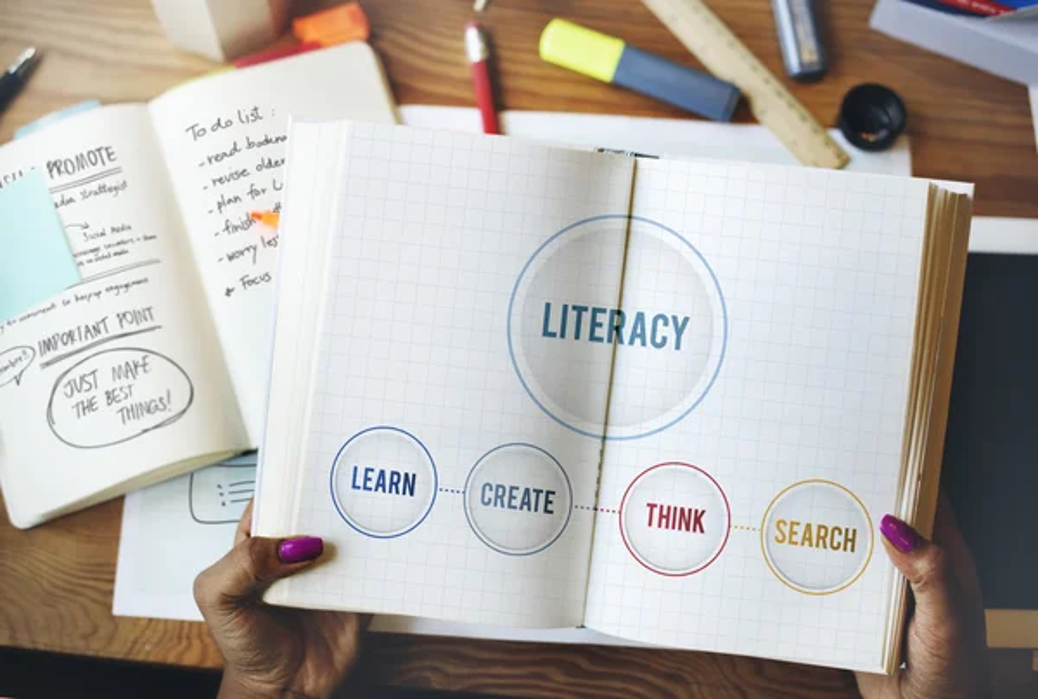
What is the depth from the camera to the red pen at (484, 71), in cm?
68.9
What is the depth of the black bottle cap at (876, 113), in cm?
68.3
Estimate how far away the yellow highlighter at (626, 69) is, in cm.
68.3
